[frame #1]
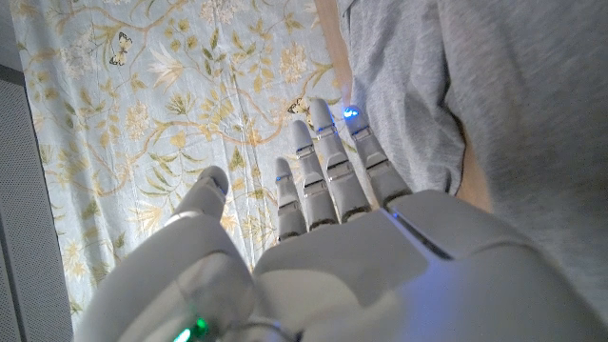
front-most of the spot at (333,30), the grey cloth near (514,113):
The grey cloth near (514,113)
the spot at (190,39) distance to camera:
557 mm
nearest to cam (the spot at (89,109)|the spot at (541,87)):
The spot at (541,87)
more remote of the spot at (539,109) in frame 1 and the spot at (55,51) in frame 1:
The spot at (55,51) in frame 1
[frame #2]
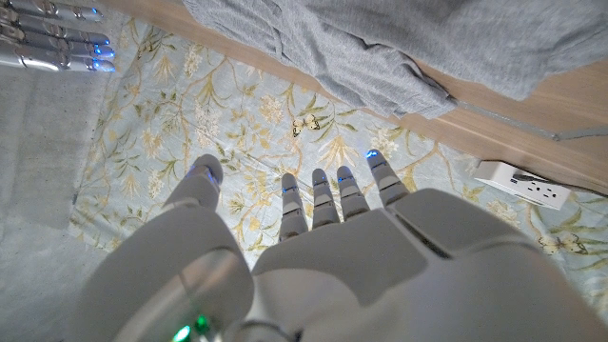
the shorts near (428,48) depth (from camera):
196 mm
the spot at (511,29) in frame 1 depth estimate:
99 mm
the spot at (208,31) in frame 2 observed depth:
534 mm
